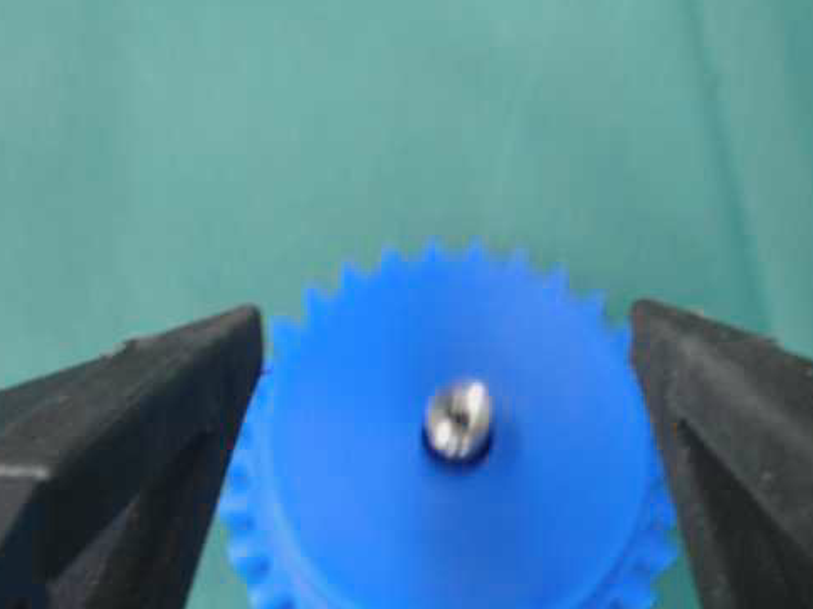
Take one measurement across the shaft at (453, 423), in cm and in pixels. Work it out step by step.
True span ≈ 1.1 cm
Edge pixels: (424, 423), (489, 423)
Apparent span = 489 − 424 = 65 px
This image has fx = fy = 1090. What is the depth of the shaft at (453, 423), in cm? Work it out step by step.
Distance from the camera = focal length × true span / apparent span = 1090 × 1.1 / 65 = 18.4 cm
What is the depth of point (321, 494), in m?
0.18
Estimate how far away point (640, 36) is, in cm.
25.8
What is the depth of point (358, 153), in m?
0.24
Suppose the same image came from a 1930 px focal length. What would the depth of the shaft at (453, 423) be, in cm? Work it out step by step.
Distance from the camera = focal length × true span / apparent span = 1930 × 1.1 / 65 = 32.7 cm
